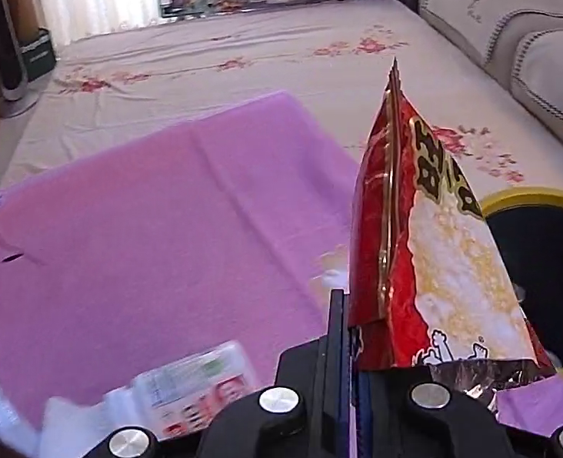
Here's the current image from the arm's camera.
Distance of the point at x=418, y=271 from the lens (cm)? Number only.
9.9

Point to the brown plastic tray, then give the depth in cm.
not found

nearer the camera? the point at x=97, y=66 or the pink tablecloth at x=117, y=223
pink tablecloth at x=117, y=223

